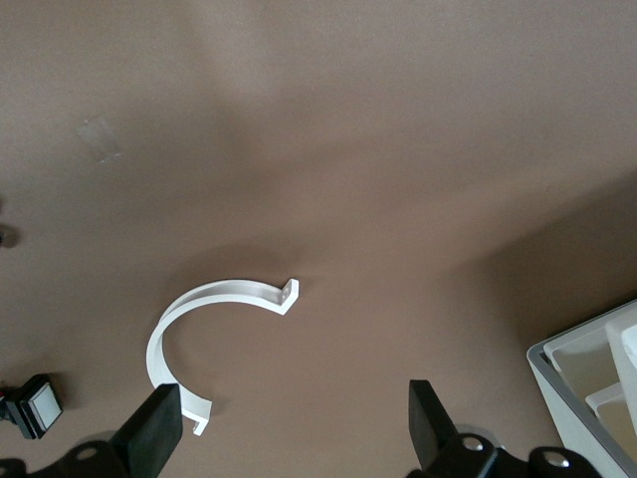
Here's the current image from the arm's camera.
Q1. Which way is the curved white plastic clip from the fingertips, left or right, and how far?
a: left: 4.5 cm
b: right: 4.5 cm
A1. a

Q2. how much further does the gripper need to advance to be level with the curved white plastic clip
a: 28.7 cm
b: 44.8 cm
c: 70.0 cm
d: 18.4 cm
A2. d

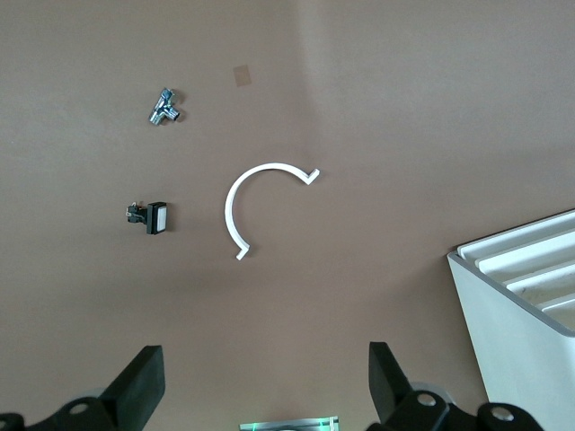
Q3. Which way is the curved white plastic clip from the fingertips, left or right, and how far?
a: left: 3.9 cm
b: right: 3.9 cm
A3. b

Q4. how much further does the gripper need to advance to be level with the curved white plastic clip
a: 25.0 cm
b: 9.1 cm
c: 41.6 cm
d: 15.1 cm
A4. c

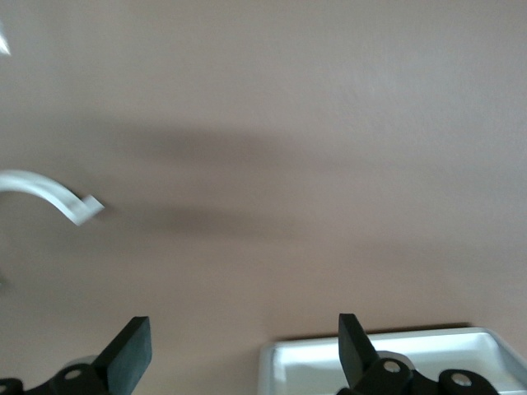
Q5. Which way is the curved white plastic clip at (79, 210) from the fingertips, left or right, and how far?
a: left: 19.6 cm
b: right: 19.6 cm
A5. a

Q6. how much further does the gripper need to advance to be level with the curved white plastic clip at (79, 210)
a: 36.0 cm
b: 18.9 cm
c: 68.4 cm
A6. b

